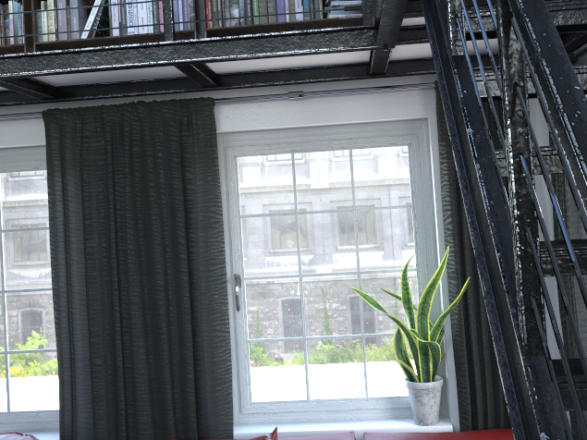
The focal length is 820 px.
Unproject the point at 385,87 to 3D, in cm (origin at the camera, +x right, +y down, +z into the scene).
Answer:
(48, -69, 424)

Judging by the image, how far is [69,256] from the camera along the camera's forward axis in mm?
4337

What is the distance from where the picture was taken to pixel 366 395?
4.51 meters

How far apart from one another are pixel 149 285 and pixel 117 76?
3.64 feet

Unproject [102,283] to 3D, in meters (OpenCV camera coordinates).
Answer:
(-1.02, 0.34, 4.38)

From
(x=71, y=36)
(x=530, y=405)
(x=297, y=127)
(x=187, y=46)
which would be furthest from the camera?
(x=297, y=127)

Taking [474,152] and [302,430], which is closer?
[474,152]

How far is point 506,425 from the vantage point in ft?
14.0

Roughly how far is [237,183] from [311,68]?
757mm

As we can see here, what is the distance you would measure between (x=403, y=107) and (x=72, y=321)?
2.08 metres

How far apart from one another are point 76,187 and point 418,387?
2078 mm

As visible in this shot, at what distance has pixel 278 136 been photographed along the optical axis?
450cm

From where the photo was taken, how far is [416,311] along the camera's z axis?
4.49 meters

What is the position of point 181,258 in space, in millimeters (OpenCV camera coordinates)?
(-584, 198, 4284)

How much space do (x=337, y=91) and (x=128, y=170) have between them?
1.18 metres

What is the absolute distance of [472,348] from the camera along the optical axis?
165 inches

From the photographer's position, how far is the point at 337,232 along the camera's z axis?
451cm

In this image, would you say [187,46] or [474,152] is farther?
[187,46]

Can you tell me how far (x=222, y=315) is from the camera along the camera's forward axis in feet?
14.3

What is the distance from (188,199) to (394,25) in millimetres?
1768

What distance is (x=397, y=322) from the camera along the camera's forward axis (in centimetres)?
430

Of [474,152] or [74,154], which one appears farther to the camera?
[74,154]

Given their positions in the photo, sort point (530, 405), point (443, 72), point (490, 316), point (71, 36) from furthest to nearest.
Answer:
point (71, 36) > point (443, 72) > point (490, 316) > point (530, 405)
